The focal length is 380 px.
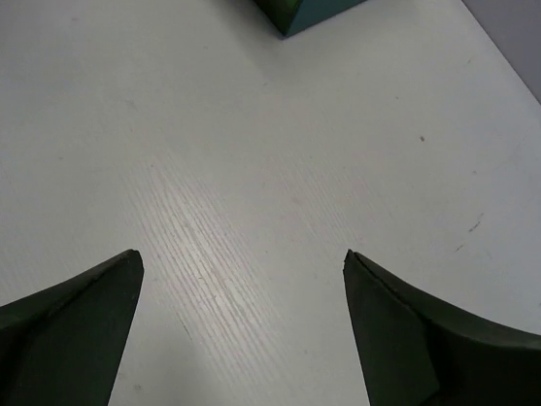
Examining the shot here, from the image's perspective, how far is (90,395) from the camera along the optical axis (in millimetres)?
103

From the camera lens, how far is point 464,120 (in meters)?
0.47

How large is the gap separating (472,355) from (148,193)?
29.0 cm

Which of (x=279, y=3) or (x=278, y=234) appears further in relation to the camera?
(x=279, y=3)

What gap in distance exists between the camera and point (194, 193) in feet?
1.08

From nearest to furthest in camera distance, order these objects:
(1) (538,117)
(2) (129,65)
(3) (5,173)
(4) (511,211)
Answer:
(3) (5,173) < (2) (129,65) < (4) (511,211) < (1) (538,117)

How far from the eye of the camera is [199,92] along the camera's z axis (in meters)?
0.37

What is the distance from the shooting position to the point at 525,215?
0.44 metres

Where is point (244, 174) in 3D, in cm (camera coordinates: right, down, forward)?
(-2.4, -2.6, 35.1)

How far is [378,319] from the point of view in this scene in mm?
110

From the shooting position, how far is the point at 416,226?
0.39 m

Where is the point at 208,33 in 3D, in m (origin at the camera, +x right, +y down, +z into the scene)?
(-0.064, -0.174, 0.395)

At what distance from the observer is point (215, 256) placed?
0.32 meters

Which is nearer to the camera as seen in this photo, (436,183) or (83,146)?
(83,146)

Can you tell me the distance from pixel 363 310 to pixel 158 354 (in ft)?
0.67

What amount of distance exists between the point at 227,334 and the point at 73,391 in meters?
0.21

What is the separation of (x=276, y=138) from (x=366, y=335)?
0.28 m

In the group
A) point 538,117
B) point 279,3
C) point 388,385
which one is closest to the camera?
point 388,385

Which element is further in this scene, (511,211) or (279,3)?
(511,211)

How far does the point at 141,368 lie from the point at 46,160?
0.18 m

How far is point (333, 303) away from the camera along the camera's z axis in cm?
33.3

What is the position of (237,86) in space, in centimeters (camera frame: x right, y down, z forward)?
(-3.3, -11.6, 38.3)

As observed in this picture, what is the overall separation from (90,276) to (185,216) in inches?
8.23
